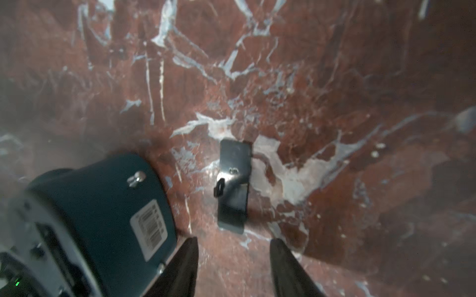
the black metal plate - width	19 millimeters
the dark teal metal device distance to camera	84 millimeters
